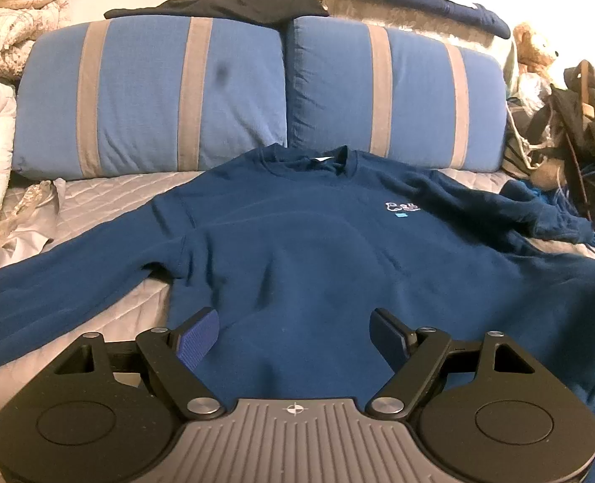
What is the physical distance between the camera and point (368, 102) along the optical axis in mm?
545

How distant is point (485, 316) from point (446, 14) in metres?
0.715

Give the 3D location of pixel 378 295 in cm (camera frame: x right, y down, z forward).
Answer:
(7.7, 5.2, 28.6)

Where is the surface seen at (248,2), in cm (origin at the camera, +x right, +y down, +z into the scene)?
(-10.1, -49.6, 49.8)

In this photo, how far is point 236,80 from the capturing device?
1.608 feet

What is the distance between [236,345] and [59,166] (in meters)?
0.486

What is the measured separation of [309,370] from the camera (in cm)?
21.1

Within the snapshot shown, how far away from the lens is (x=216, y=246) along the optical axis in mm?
320

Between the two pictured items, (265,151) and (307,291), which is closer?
(307,291)

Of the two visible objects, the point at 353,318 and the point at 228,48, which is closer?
the point at 353,318

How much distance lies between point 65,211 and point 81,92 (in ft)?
0.694

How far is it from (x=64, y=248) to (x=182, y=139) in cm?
27.9

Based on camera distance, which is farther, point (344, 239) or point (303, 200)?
point (303, 200)

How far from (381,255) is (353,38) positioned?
0.446m

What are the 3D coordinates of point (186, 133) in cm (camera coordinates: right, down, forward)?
(-19.2, -18.9, 49.3)

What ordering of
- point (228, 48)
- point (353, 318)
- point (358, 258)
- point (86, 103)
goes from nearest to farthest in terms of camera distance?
point (353, 318) → point (358, 258) → point (86, 103) → point (228, 48)

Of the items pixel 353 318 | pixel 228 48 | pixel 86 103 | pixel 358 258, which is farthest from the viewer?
pixel 228 48

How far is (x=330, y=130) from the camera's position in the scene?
0.557m

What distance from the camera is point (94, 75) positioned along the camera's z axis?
0.397 metres

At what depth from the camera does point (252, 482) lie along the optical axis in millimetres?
39

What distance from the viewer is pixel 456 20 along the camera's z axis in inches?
21.95

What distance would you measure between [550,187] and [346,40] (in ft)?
1.870

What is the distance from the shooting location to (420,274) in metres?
0.317
